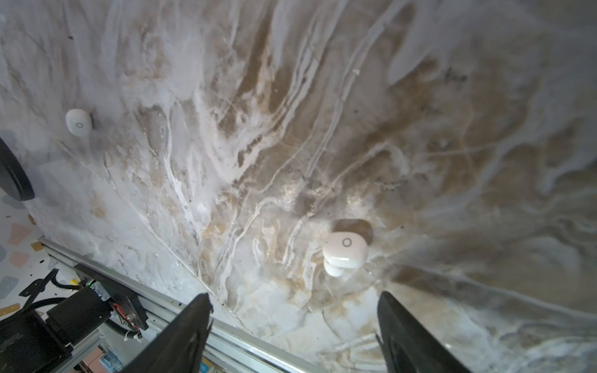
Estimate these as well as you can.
Does the surface at 167,199 lie farther from the camera than the white earbud at pixel 345,253? True or false?
Answer:
true
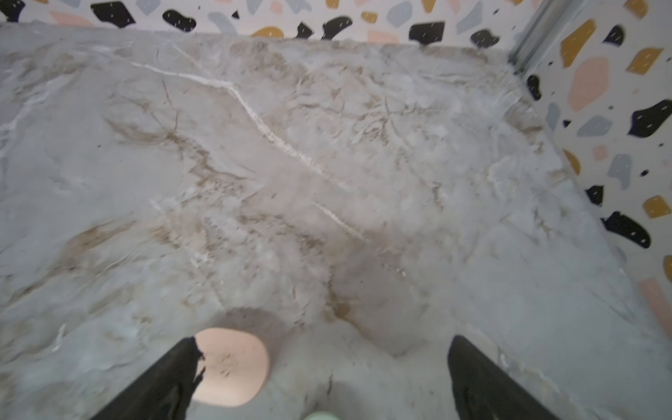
Does the pink case at pixel 233,367 lie farther from the camera than the surface at 485,158? True or false?
Answer:
false
